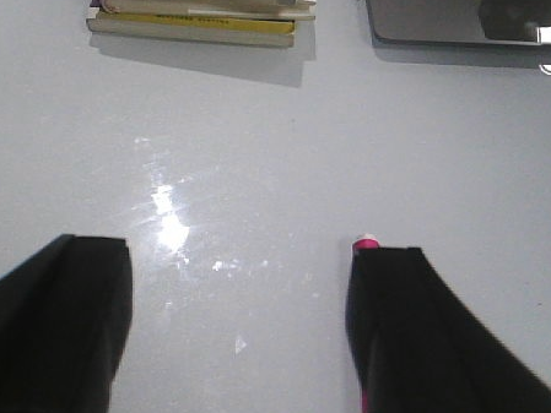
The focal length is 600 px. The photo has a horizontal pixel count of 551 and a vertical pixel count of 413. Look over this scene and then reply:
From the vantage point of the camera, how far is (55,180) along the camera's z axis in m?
0.37

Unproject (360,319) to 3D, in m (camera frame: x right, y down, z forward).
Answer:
(0.014, 0.019, 0.104)

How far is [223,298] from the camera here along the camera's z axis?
0.34 meters

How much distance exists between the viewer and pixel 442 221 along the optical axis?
0.38 metres

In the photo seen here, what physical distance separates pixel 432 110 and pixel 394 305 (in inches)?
13.85

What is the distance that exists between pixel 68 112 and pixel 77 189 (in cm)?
6.3

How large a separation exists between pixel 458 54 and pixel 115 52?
0.26 meters

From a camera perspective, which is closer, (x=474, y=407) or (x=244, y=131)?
(x=474, y=407)

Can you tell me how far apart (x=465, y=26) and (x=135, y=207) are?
28.8 centimetres

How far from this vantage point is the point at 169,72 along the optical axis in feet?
1.38

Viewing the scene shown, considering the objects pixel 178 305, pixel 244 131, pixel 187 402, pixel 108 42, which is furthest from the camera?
pixel 108 42

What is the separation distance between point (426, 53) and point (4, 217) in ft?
1.04

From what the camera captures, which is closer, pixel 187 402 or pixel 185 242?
pixel 187 402

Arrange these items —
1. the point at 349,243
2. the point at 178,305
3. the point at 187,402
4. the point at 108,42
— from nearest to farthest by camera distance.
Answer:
the point at 187,402 < the point at 178,305 < the point at 349,243 < the point at 108,42

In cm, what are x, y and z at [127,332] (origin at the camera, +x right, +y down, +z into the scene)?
(-2.8, 2.4, 11.5)

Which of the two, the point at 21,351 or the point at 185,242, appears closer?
the point at 21,351

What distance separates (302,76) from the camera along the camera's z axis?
43.1 centimetres

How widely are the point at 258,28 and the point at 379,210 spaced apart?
0.16m

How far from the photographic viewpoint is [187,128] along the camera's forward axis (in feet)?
1.30

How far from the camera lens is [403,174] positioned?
0.39 m

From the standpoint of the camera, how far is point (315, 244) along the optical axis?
361mm

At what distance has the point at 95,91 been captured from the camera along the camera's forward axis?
405 mm

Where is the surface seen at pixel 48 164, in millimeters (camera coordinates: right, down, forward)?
(-142, -26, 371)
